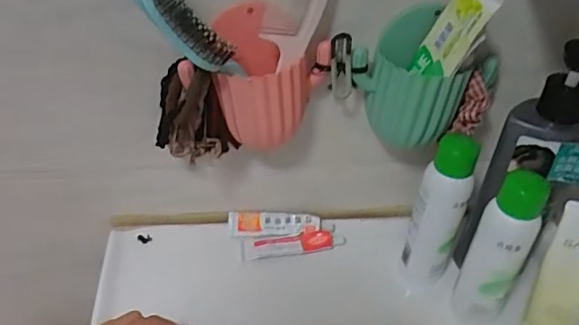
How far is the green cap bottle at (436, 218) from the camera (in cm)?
54.2
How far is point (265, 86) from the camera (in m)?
0.479
